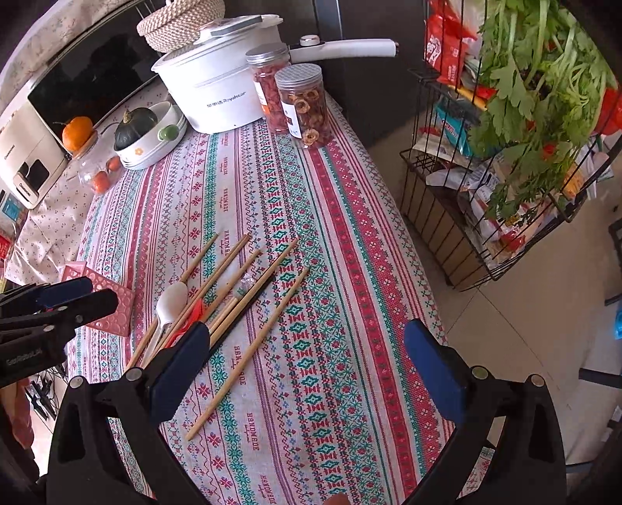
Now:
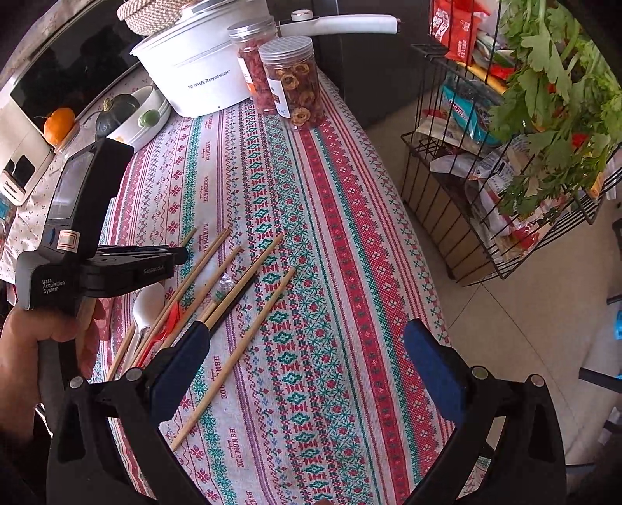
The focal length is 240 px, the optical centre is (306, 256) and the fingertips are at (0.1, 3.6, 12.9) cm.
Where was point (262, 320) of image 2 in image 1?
[279, 313]
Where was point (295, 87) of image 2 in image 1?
[306, 111]
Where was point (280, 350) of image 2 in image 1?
[295, 338]
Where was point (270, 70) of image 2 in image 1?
[284, 95]
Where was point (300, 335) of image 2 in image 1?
[313, 325]
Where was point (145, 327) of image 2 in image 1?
[167, 323]
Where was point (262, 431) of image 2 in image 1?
[278, 413]
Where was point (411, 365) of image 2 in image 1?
[411, 350]
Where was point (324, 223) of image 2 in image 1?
[332, 230]
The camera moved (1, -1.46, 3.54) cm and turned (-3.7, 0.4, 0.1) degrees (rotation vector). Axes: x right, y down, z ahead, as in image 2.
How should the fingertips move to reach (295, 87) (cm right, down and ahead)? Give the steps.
Same point in image 1: (306, 111)
Lens distortion: too large to triangulate
Depth ≈ 21.5 cm
Right of the camera ≈ -1.3 cm
Down from the camera ≈ -18.6 cm
From the fingertips = (right, down, depth) − fingertips = (-1.3, -18.6, 21.5) − (0.1, 3.6, 12.9) = (-1.4, -22.2, 8.6) cm
If I closed now, would that point be between the fingertips? no
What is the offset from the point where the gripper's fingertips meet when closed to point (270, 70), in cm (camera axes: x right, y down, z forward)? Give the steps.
Same point in image 1: (284, 95)
Lens distortion: too large to triangulate
Depth ≈ 19.8 cm
Right of the camera ≈ -3.9 cm
Down from the camera ≈ -20.0 cm
From the fingertips = (right, down, depth) − fingertips = (-3.9, -20.0, 19.8) − (0.1, 3.6, 12.9) = (-4.0, -23.6, 6.9) cm
If I closed now, would that point be between the fingertips? no
